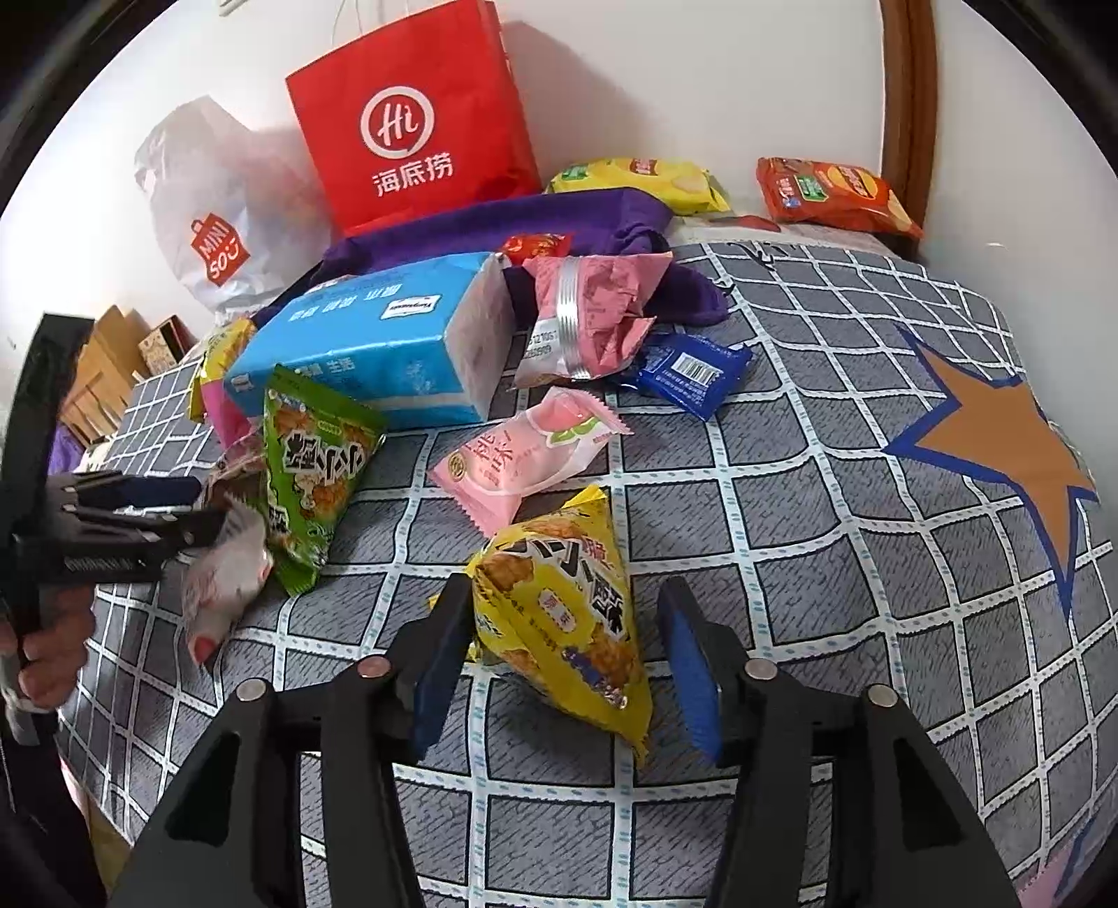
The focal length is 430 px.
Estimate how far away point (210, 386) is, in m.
0.21
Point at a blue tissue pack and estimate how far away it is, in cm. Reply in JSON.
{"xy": [417, 339], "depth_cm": 16.0}
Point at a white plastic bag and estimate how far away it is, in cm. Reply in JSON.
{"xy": [242, 228], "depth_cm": 33.3}
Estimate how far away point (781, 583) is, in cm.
12.4
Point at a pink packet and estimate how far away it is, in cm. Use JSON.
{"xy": [549, 443], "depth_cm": 15.5}
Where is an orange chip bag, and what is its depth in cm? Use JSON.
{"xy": [829, 193], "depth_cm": 32.3}
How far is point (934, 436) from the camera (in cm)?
14.8
